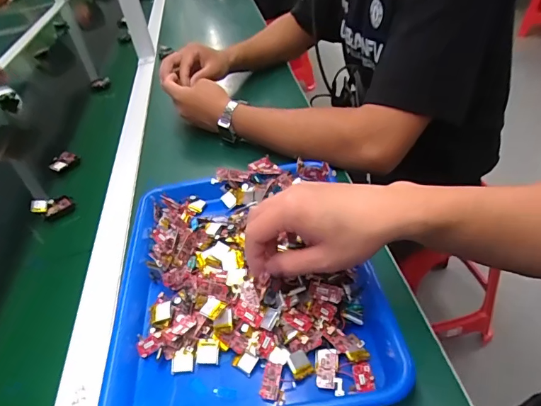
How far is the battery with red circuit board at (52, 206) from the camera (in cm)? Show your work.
Edges: (30, 211), (75, 205)
Real size ~ 6.5 cm
Apparent size = sqrt((75 - 30)**2 + (211 - 205)**2) = 45 px
Focal length ~ 410 px
Distance from the camera = focal length * real size / apparent size = 410 * 6.5 / 45 = 59.2 cm
